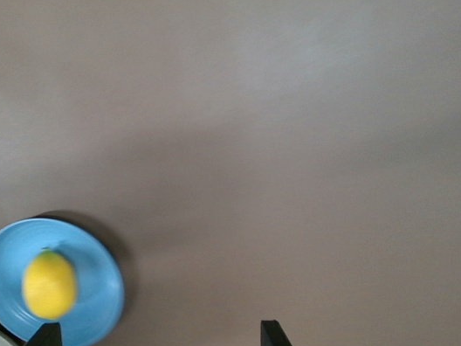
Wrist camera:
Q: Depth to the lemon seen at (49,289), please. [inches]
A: 16.2 in
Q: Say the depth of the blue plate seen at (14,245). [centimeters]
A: 44.8 cm
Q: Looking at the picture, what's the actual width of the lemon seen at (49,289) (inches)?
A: 2.8 in
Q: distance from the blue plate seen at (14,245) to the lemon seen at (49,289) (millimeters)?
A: 86 mm
